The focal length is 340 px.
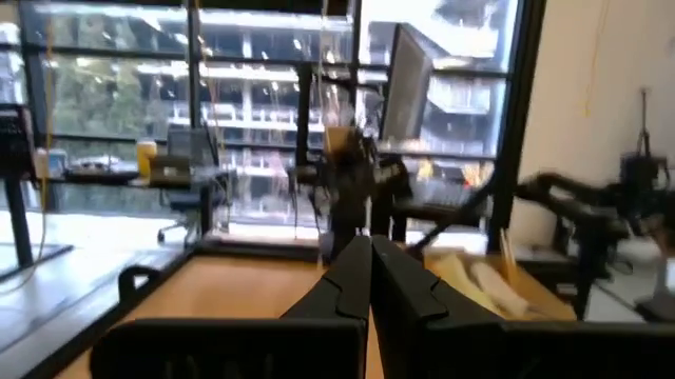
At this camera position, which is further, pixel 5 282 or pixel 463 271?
pixel 5 282

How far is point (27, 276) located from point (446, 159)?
3268 millimetres

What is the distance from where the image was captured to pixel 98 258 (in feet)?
8.990

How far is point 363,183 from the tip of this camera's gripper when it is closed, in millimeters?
512

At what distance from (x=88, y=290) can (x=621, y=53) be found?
4.277 m

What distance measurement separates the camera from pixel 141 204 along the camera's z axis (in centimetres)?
341.9

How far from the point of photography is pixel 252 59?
9.544 feet

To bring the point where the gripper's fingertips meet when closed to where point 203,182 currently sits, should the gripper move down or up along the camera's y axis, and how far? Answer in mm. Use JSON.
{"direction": "up", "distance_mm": 85}

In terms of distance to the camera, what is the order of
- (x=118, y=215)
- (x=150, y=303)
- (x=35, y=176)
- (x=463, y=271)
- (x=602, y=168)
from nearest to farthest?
(x=150, y=303) < (x=463, y=271) < (x=35, y=176) < (x=602, y=168) < (x=118, y=215)

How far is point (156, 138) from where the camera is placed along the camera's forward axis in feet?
10.196

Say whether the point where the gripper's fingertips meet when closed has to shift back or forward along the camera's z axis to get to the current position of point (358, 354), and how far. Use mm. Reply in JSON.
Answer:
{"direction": "back", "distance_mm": 74}

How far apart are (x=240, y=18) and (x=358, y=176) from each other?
275.3 cm

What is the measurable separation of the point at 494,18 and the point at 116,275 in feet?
11.398

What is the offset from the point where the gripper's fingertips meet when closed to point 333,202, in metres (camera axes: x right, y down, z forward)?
(-0.023, -0.001, 0.532)

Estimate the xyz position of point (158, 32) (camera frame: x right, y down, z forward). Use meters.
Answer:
(-1.564, -1.387, 2.908)

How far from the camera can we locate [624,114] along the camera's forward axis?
9.017ft

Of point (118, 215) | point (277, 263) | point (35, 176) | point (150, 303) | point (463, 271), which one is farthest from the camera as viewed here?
point (118, 215)

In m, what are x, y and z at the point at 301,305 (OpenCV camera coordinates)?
(-0.007, 0.021, 0.062)

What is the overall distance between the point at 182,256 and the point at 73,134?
3.215 m

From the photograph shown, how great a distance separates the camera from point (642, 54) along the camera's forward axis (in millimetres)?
2630

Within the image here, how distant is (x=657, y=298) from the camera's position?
1.181 metres

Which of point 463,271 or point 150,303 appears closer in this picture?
point 150,303

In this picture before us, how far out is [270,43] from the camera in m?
2.855

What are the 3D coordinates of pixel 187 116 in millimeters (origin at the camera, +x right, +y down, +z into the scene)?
(-1377, -690, 3052)

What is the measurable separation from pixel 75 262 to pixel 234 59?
2067mm

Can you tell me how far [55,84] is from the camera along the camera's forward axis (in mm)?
3019

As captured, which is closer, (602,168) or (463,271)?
(463,271)
